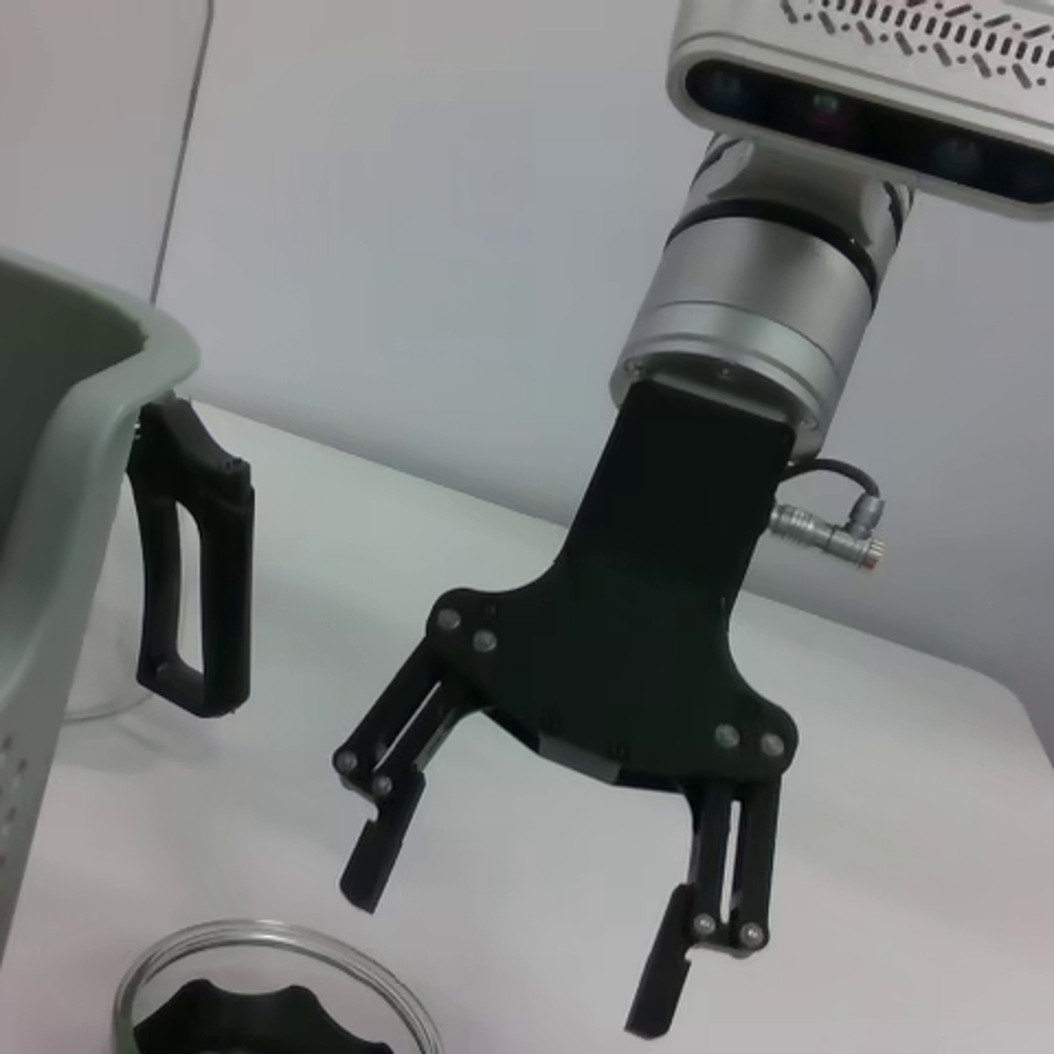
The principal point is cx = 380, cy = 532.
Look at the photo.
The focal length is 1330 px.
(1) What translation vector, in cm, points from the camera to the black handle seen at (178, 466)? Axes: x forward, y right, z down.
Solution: [43.6, -6.6, -2.3]
